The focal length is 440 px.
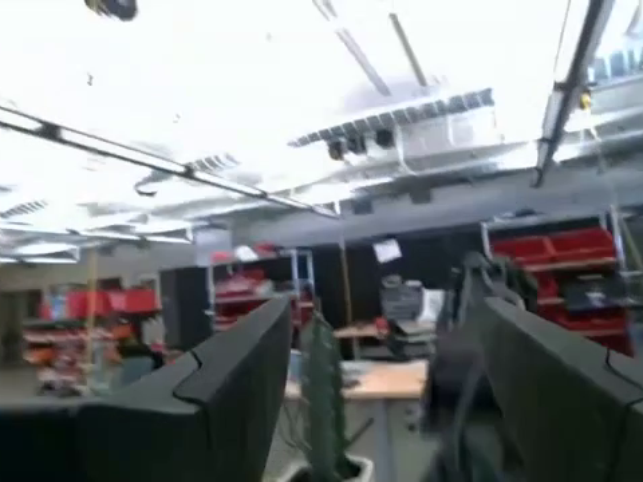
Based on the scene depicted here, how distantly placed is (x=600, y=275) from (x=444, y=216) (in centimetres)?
180.6

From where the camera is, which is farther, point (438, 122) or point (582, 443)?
point (438, 122)

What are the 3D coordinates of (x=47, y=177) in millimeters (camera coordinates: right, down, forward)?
(-3121, -726, 5119)

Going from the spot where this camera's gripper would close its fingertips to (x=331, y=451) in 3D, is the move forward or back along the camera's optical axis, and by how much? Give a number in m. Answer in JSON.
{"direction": "forward", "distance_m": 0.511}

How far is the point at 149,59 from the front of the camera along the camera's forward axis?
3.433 m

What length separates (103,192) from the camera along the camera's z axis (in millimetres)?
5523

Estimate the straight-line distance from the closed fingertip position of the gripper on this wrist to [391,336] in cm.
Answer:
338.0

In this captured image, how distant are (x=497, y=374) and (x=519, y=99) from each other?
14.807ft

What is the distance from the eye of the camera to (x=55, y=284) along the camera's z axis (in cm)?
569.1

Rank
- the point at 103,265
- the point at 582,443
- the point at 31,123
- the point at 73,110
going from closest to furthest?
the point at 582,443
the point at 31,123
the point at 73,110
the point at 103,265

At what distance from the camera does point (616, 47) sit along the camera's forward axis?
3.370 m

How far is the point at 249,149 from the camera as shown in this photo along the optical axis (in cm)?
475.3

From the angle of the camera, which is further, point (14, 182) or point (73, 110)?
point (14, 182)

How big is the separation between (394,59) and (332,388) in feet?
11.287

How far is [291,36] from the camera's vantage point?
128.93 inches

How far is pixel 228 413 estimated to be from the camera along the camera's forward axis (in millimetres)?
67

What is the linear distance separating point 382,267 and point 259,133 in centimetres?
199.9

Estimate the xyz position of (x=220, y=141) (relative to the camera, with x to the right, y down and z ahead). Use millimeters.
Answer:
(-1052, -1046, 4626)

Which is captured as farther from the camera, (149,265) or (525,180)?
(149,265)

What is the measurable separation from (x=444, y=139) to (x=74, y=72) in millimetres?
3470

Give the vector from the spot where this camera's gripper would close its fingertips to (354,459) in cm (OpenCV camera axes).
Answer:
(3.6, 32.8, 57.1)

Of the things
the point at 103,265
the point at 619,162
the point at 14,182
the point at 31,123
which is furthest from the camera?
the point at 103,265

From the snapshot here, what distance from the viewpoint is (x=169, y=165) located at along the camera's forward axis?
3.790m

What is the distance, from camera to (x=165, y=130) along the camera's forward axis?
444.9cm

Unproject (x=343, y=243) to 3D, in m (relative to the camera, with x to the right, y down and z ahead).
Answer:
(0.278, 0.026, 5.294)

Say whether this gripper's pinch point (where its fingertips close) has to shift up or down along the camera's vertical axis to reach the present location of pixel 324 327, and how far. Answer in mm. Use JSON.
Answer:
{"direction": "down", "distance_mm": 111}

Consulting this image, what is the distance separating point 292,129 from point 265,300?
1.972 metres
